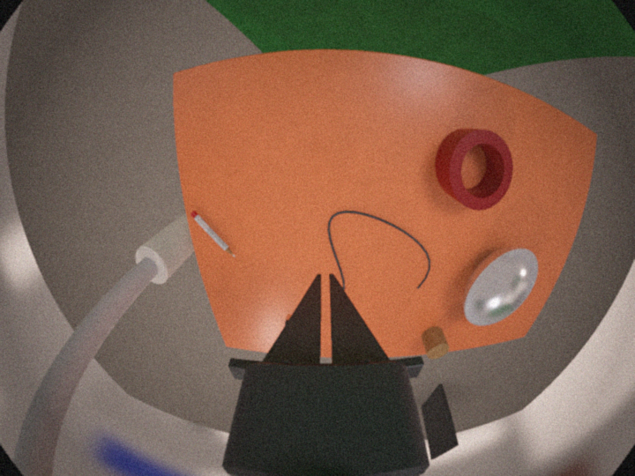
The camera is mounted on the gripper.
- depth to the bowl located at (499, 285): 379 mm
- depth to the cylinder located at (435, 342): 401 mm
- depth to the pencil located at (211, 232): 360 mm
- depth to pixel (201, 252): 390 mm
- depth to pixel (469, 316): 370 mm
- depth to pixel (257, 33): 485 mm
